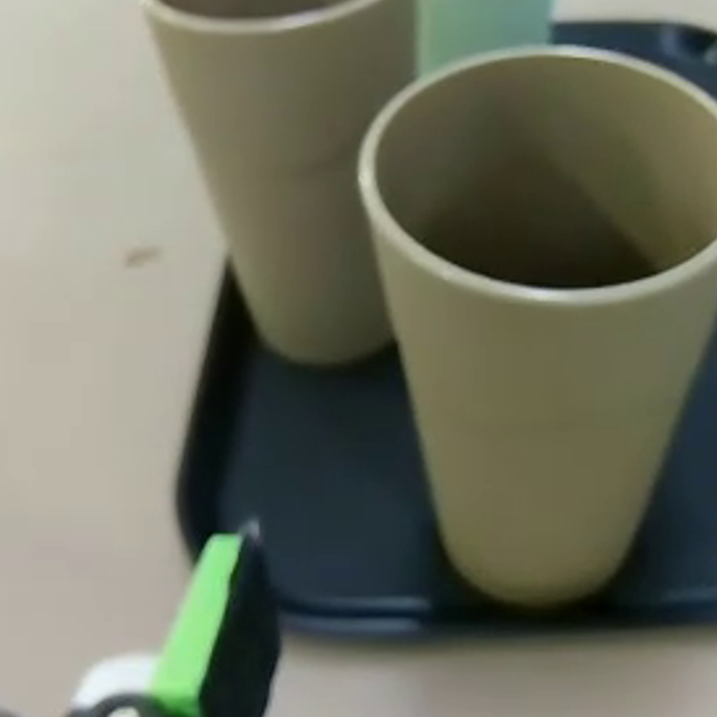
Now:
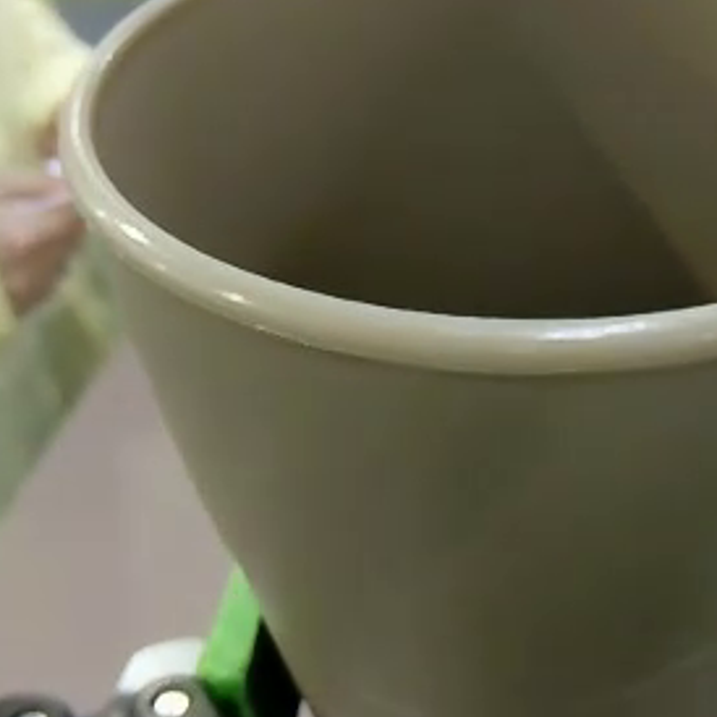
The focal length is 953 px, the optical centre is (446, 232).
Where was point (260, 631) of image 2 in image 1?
on the gripper
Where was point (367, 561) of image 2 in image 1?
on the gripper
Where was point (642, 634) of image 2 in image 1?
on the gripper
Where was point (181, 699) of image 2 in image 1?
on the gripper
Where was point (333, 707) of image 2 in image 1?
on the gripper
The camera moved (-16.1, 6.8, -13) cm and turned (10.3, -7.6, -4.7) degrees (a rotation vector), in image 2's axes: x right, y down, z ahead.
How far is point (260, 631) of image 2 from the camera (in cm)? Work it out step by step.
Match in image 1: it moves with the camera, so can't triangulate
Depth by eye ≈ 10.6 cm
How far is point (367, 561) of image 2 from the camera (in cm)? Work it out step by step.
Match in image 1: it moves with the camera, so can't triangulate
Depth by eye ≈ 6.8 cm
